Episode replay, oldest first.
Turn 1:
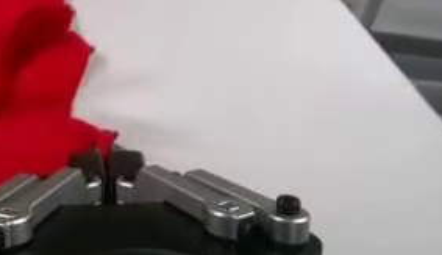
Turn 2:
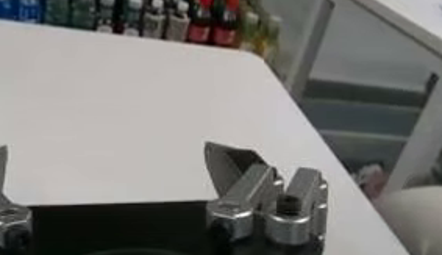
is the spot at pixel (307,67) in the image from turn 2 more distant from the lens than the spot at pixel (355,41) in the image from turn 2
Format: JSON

{"result": false}

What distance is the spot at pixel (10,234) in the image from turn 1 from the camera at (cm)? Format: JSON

{"result_cm": 16.1}

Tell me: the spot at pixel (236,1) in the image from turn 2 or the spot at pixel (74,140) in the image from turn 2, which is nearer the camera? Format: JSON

{"result": "spot at pixel (74,140) in the image from turn 2"}

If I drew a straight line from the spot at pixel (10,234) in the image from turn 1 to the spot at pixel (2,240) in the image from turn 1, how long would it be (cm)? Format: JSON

{"result_cm": 0.3}

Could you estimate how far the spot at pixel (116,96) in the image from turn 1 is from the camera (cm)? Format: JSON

{"result_cm": 35.4}

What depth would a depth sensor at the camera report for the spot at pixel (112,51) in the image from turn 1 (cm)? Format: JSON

{"result_cm": 40.3}

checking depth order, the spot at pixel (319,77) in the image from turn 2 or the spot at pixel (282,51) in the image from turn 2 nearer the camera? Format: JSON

{"result": "spot at pixel (282,51) in the image from turn 2"}

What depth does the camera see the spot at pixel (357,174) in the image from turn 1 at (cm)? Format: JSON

{"result_cm": 34.6}

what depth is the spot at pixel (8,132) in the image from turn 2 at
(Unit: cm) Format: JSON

{"result_cm": 41.3}

